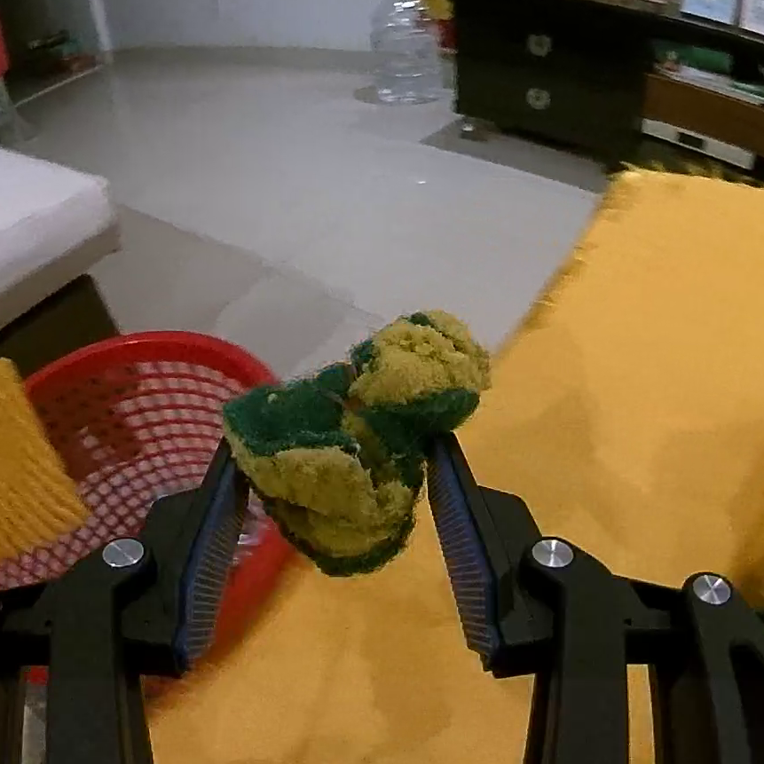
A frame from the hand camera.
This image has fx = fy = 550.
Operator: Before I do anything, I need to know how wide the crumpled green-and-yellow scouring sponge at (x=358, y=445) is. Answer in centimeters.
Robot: Maybe 4.9 centimeters.
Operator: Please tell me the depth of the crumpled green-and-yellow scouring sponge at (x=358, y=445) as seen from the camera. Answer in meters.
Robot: Around 0.103 meters.
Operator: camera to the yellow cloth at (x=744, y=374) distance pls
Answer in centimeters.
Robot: Depth: 24.7 centimeters.
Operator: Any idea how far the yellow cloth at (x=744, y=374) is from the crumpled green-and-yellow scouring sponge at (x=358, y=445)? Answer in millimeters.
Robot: Looks like 268 millimeters.
